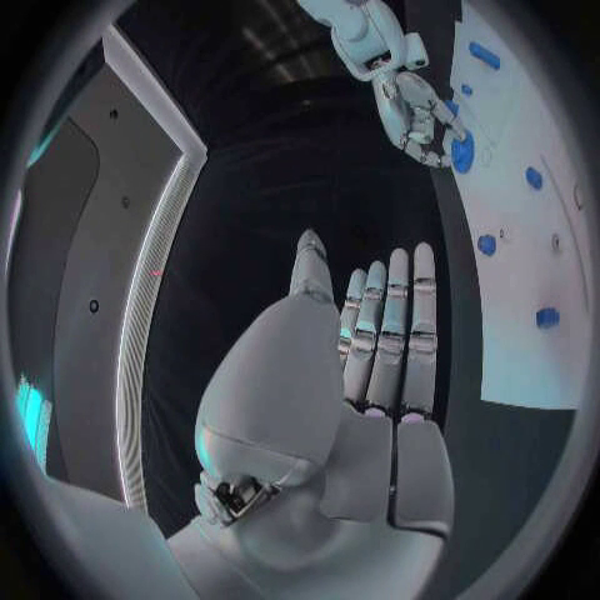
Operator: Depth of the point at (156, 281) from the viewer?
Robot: 38.4 inches.
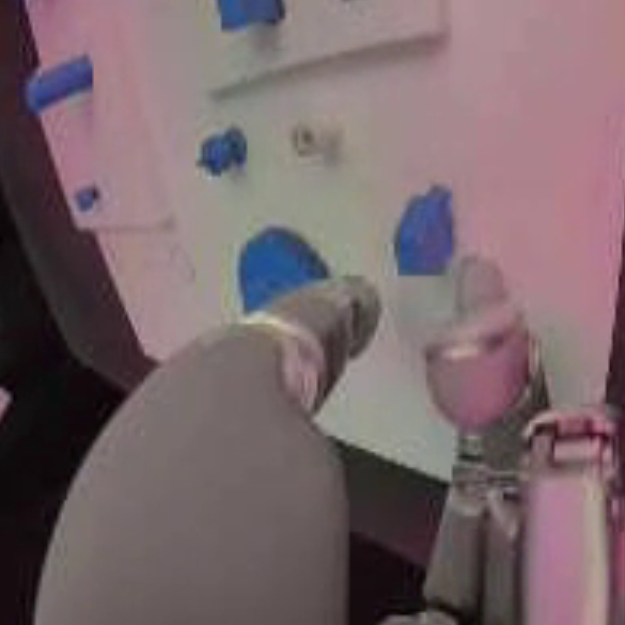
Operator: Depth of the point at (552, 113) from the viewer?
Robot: 4.3 inches.
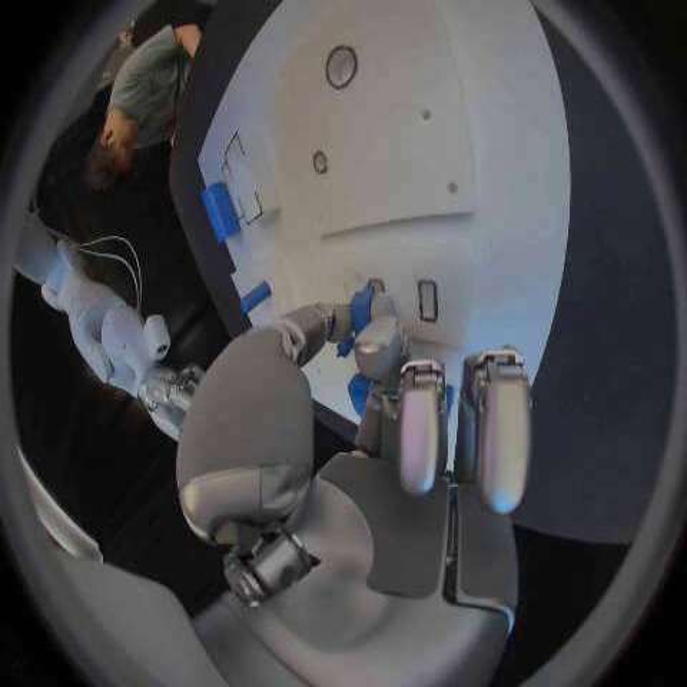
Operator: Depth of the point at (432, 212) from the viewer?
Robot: 3.5 inches.
